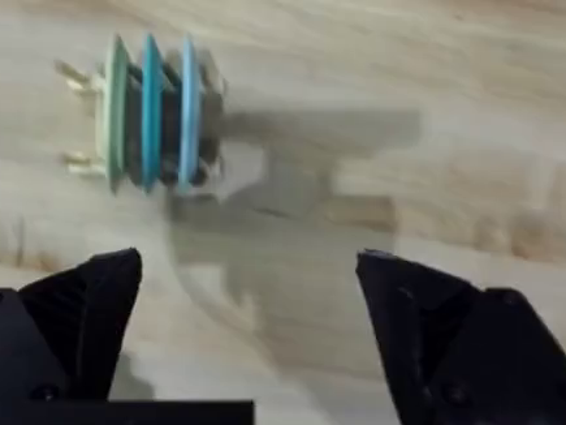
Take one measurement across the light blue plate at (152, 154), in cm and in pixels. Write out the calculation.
True span ≈ 9.8 cm
Opposite edges: (152, 37), (152, 185)
Span in pixels = 185 - 37 = 148 px
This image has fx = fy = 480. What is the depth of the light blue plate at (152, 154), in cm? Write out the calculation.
Distance from the camera = focal length × true span / span in pixels = 480 × 9.8 / 148 = 31.8 cm
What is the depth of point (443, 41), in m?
0.40
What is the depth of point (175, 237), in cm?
42.0
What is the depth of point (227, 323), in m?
0.43
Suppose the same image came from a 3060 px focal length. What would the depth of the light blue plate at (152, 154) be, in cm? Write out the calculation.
Distance from the camera = focal length × true span / span in pixels = 3060 × 9.8 / 148 = 202.6 cm
